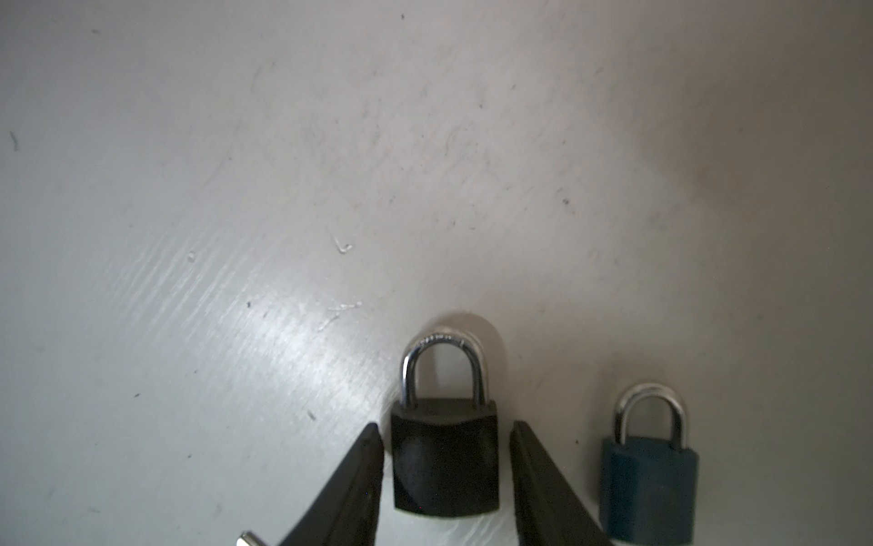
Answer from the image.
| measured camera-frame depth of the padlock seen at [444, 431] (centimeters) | 8.8 |
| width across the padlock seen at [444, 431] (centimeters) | 3.1 |
